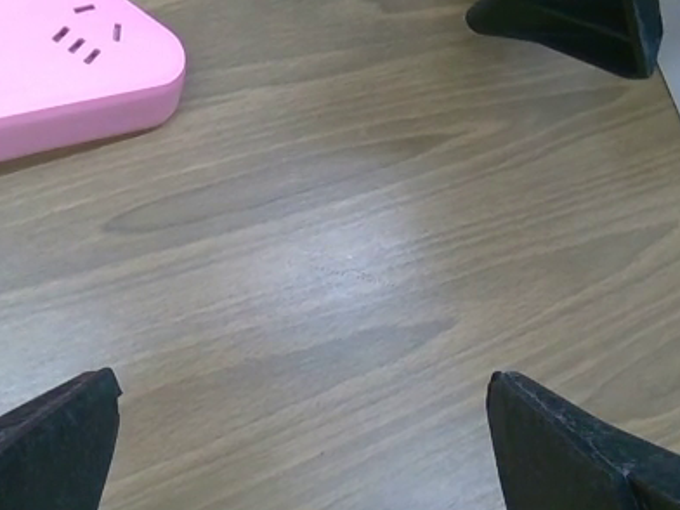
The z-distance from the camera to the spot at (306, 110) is 29.9 cm.
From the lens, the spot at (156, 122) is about 27.2 cm away.
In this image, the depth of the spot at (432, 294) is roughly 30.0 cm.
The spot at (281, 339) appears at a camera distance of 27.8 cm.
